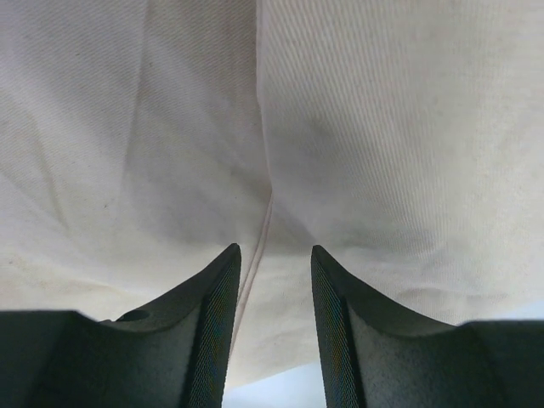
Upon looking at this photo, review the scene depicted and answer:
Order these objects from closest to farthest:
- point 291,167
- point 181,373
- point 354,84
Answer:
point 181,373 < point 354,84 < point 291,167

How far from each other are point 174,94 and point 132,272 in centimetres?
9.5

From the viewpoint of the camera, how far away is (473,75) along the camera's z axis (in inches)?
4.04

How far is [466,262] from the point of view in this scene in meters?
0.161

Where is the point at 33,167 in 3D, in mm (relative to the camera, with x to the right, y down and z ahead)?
(-84, -14, 113)

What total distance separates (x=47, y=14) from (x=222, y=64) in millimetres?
45

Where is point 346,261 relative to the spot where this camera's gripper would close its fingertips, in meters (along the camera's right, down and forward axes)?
(0.035, 0.006, 0.012)

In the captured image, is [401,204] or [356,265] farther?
[356,265]

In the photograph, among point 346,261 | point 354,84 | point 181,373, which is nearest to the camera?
point 181,373

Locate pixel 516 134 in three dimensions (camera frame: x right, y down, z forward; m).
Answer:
(0.086, -0.026, 0.118)

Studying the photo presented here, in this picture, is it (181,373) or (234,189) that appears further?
(234,189)

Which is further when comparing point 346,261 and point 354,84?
point 346,261

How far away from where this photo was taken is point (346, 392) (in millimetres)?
73

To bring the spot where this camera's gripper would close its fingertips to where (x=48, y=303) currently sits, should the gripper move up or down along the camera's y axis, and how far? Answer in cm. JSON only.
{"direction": "down", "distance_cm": 2.9}

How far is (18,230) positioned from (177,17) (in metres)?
0.107

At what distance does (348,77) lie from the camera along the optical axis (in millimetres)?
102

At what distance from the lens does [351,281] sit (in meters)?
0.099

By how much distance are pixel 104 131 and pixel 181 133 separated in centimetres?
2.5

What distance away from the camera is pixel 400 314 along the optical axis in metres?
0.074

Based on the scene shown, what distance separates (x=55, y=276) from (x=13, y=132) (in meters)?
0.078

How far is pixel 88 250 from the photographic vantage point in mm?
145

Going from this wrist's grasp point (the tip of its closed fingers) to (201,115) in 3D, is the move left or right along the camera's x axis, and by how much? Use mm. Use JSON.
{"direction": "left", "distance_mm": 24}

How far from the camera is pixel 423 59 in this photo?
0.325ft

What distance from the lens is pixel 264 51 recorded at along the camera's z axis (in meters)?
0.096

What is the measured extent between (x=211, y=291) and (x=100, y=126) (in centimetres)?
6.4

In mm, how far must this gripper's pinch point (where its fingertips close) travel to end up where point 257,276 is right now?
30

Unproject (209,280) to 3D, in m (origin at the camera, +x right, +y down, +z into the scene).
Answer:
(-0.021, 0.022, 0.100)
